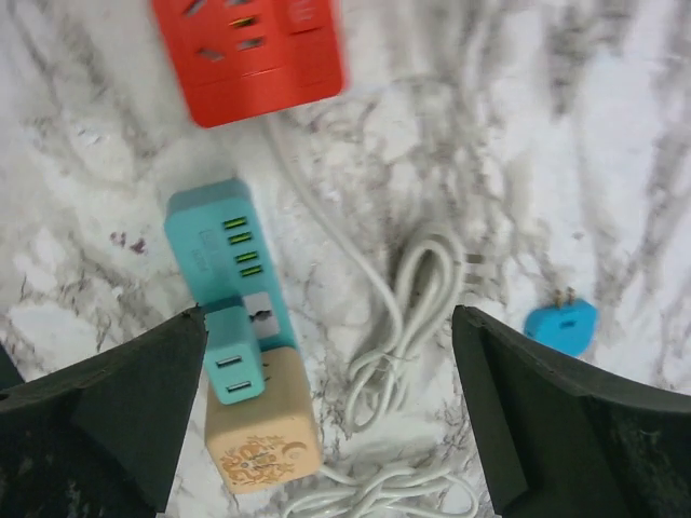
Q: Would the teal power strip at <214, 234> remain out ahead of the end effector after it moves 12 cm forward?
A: No
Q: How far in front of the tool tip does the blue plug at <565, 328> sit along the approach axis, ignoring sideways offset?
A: 11 cm in the pointing direction.
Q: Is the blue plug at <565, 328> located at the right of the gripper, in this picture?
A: Yes
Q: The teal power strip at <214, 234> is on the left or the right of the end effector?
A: It's left for the teal power strip at <214, 234>.
